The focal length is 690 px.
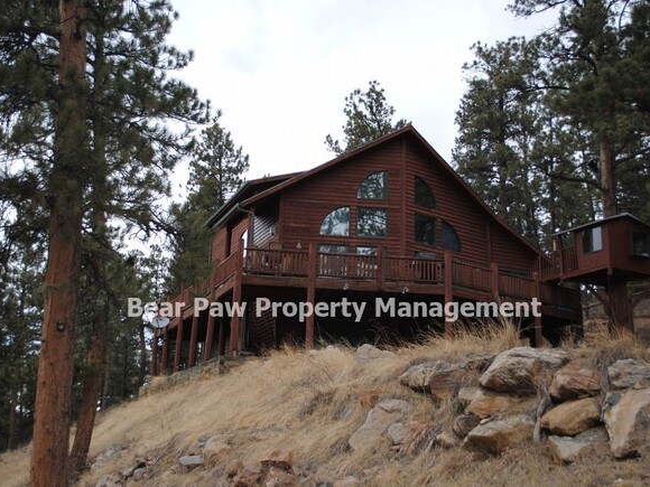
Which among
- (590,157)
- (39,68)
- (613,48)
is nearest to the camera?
(39,68)

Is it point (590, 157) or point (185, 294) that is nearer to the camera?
point (185, 294)

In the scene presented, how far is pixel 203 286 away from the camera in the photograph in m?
19.4

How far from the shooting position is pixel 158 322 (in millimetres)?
21068

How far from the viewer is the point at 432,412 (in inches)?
339

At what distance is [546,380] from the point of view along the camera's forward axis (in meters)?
7.77

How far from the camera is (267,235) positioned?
72.2 feet

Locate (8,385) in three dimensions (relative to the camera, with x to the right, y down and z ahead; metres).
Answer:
(-8.97, 4.03, 19.71)

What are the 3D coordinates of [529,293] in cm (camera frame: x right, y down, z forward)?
(608, 150, 2047)

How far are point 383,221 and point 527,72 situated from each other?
6.38 metres

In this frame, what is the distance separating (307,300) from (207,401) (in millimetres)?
4310

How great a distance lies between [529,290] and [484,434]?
1402 centimetres

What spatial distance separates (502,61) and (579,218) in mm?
10843

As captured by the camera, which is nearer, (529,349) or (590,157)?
(529,349)

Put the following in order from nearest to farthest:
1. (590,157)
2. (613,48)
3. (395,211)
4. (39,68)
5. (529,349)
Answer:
(529,349) < (39,68) < (613,48) < (395,211) < (590,157)

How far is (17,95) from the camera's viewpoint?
969 cm

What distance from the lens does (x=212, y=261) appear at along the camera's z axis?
1158 centimetres

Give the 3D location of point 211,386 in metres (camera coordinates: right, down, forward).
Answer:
(-2.60, 3.28, 15.85)

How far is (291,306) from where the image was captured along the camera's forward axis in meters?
19.6

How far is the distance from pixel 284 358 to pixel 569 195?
22.9m

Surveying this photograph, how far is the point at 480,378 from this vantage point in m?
8.26

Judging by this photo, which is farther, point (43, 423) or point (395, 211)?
point (395, 211)

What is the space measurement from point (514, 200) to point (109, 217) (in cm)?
2713
